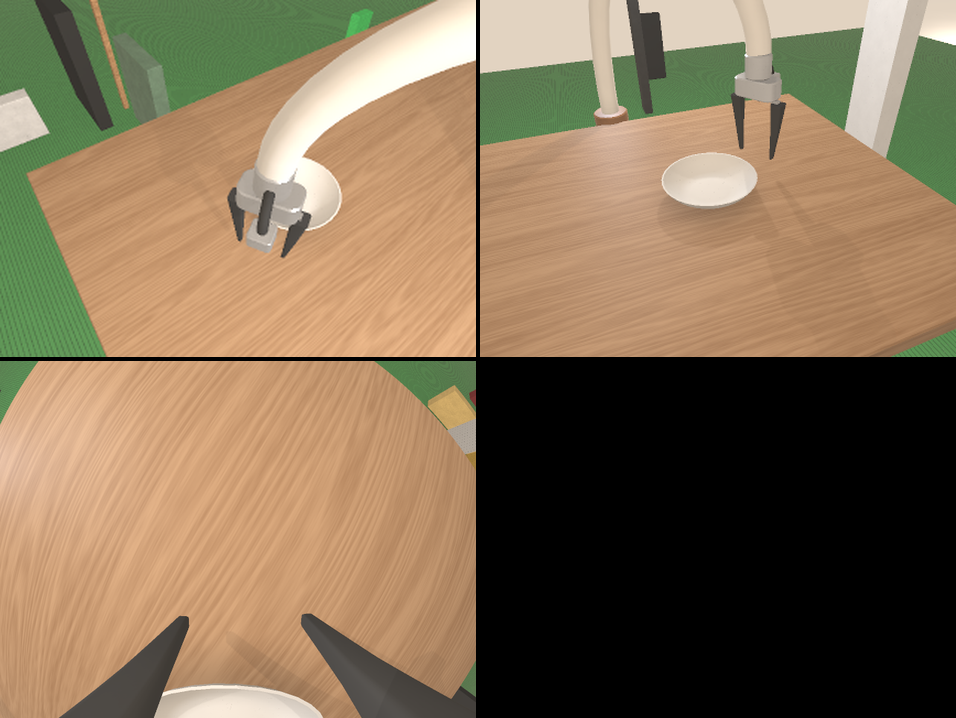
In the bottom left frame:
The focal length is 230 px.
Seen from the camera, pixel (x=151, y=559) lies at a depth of 154 mm.
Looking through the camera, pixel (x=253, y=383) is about 150 mm away.
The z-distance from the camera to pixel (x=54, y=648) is 153 mm.
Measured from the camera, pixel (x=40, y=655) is 152 mm away.
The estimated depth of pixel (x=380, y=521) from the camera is 162 mm.
